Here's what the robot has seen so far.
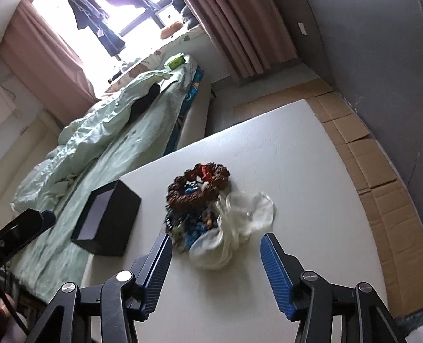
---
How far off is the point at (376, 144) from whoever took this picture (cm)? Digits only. 59.1
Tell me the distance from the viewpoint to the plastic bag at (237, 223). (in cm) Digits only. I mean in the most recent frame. 19.3
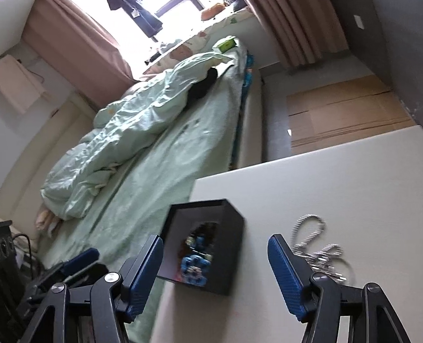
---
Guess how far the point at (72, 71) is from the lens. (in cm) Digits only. 165.3
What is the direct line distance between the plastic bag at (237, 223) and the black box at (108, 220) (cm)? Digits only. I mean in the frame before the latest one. 19.0
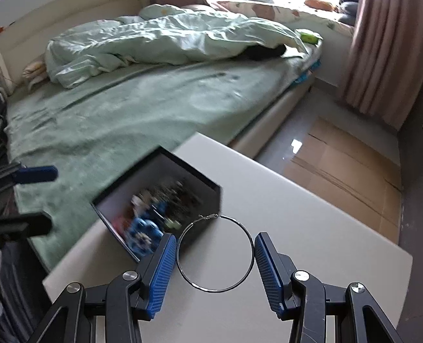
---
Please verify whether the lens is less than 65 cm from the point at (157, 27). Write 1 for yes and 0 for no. 0
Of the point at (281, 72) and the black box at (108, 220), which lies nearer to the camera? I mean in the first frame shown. black box at (108, 220)
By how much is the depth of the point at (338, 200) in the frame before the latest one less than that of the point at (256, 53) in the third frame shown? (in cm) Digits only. 38.8
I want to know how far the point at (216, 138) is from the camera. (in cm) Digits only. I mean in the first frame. 34.2
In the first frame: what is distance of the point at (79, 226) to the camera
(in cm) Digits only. 29.3
